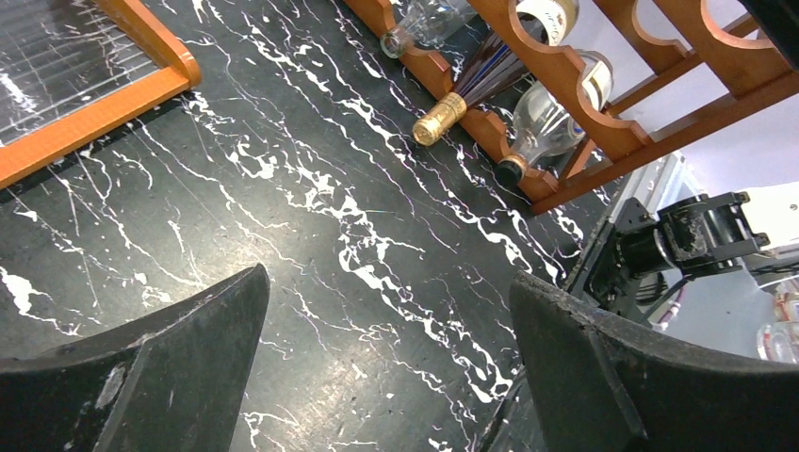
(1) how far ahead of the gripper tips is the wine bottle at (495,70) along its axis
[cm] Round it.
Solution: ~35 cm
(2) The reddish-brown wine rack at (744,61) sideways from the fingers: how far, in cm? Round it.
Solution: right 26 cm
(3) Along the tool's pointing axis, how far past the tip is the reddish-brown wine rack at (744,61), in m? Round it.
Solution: ~0.20 m
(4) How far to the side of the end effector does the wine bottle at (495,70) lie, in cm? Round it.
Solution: right 12 cm
